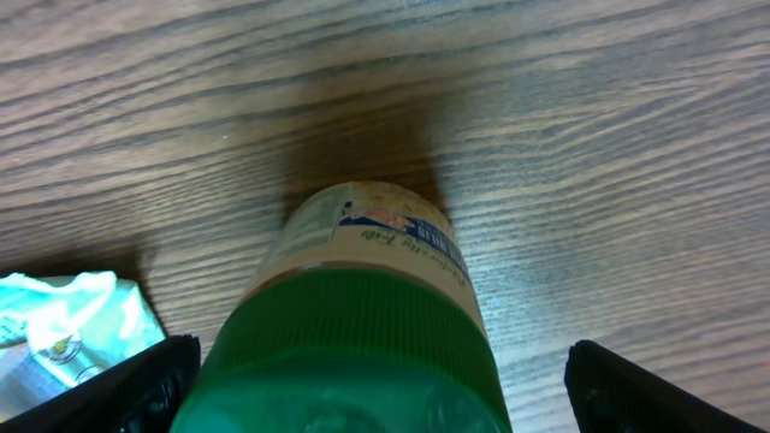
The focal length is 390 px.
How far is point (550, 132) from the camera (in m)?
0.130
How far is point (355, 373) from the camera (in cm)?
6.3
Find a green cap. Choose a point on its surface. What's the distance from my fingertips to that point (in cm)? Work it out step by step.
Where the fingertips would meet: pixel (380, 358), depth ≈ 9.5 cm
Green cap: pixel (351, 353), depth ≈ 6.5 cm
Ahead = object depth - fingertip depth = 6.5 - 9.5 = -3.0 cm
Right of the fingertips ≈ -0.5 cm
Down from the fingertips ≈ -1.2 cm
Total distance = sqrt(ahead^2 + right^2 + down^2) = sqrt((-3.0)^2 + (-0.5)^2 + (-1.2)^2) = 3.3 cm
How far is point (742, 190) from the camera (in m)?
0.135
